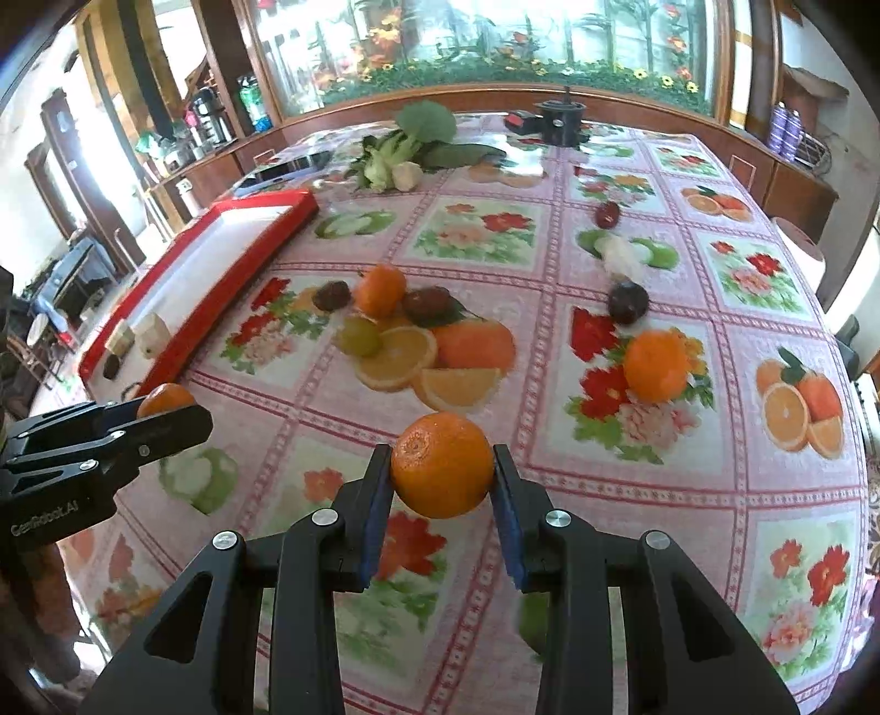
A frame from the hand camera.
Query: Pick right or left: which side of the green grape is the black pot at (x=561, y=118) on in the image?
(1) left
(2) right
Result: 2
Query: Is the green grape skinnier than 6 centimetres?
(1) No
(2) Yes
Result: 2
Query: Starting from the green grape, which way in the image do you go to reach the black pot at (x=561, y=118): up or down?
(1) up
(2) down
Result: 1
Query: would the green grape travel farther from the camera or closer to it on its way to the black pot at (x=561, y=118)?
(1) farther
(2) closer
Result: 1
